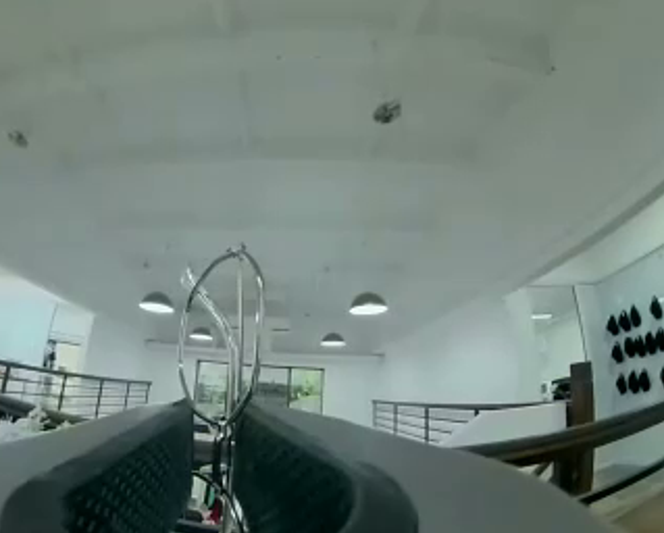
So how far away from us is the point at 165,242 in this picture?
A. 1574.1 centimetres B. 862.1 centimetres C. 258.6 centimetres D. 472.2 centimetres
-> D
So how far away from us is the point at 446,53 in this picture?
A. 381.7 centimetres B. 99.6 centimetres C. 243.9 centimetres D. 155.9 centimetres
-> C
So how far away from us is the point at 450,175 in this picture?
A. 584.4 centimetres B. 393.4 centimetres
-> B
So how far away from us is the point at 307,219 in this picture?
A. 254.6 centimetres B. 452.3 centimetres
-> B
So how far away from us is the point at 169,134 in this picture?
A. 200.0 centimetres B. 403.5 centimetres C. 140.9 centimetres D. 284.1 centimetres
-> D
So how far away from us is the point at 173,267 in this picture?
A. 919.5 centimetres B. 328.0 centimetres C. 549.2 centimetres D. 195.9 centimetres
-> C
